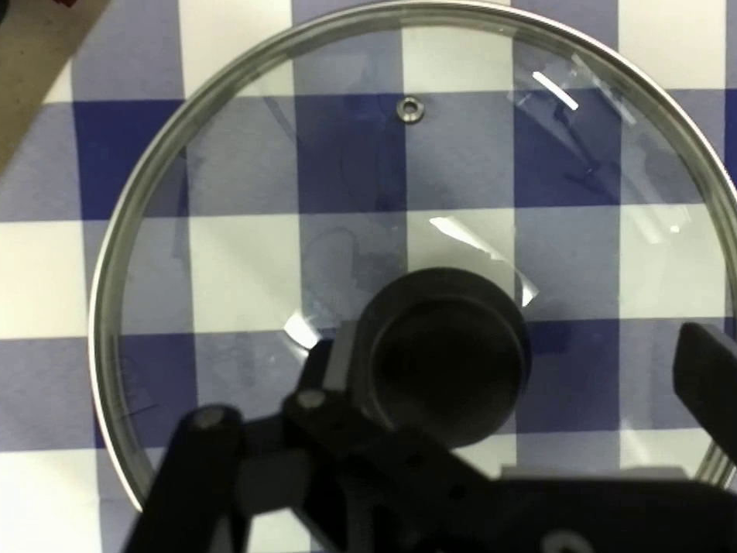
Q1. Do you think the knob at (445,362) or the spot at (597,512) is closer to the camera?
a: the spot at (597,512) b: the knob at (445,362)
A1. a

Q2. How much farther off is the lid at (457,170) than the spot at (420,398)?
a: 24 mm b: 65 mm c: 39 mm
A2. c

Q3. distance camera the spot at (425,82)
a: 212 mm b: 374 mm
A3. a

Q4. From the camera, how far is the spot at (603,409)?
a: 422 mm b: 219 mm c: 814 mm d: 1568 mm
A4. b

